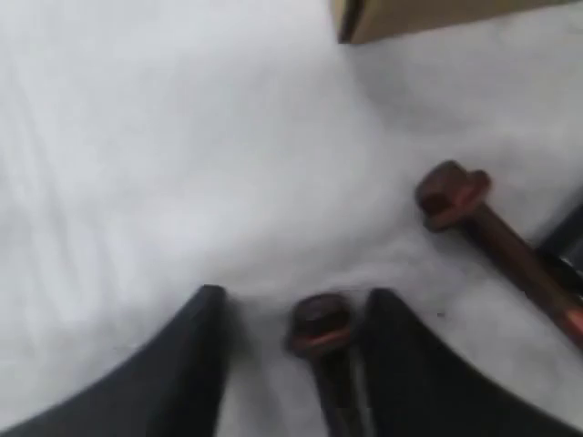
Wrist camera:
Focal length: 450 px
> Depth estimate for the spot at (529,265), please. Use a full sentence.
The camera is separated from the spot at (529,265) by 0.112 metres.
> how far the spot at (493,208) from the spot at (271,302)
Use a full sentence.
From the spot at (493,208) to the spot at (271,302) it is 0.065 metres.
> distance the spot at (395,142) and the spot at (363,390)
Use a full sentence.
The distance separating the spot at (395,142) and the spot at (363,390) is roughly 0.066 metres.
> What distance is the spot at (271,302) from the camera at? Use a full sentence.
The estimated depth of the spot at (271,302) from the camera is 0.122 metres.
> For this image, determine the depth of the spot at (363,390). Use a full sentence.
The distance from the camera to the spot at (363,390) is 0.118 metres.
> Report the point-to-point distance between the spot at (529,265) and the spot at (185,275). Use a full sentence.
From the spot at (529,265) to the spot at (185,275) it is 0.088 metres.
